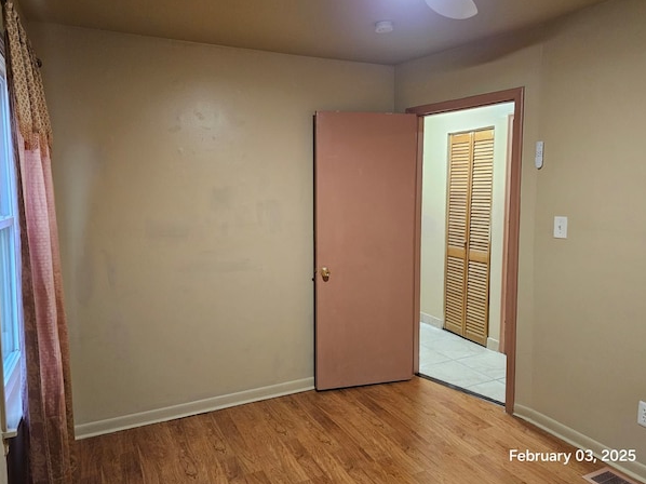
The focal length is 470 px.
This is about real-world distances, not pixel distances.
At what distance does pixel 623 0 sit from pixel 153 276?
2916 mm

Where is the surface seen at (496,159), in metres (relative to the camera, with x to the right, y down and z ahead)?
(1.51, -0.72, 4.06)

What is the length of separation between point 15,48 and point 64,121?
3.69 feet

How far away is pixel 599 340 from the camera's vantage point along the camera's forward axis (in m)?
2.47

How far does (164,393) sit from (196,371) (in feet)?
0.75

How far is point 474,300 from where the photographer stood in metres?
4.38

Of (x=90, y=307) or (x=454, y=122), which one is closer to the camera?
(x=90, y=307)

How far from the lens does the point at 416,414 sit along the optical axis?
9.87 feet

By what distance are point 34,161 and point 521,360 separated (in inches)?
110

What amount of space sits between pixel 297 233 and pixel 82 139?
4.75 feet

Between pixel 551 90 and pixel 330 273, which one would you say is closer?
pixel 551 90

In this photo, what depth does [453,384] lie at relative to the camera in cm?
348

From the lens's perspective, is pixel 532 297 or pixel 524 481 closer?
pixel 524 481

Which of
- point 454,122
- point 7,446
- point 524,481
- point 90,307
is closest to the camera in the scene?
point 7,446

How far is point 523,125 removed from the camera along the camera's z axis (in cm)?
277

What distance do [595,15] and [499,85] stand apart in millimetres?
615

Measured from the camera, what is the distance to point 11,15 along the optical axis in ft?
5.06

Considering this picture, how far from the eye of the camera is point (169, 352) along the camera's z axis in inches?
117

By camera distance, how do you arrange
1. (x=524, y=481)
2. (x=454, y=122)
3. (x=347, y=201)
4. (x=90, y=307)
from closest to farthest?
(x=524, y=481)
(x=90, y=307)
(x=347, y=201)
(x=454, y=122)

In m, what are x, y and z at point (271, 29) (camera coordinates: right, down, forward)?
(-0.29, -1.20, 2.62)

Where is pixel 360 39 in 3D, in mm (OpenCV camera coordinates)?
(227, -1234, 2832)

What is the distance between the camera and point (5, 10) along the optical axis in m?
1.50

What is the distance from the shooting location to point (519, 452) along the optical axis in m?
2.56
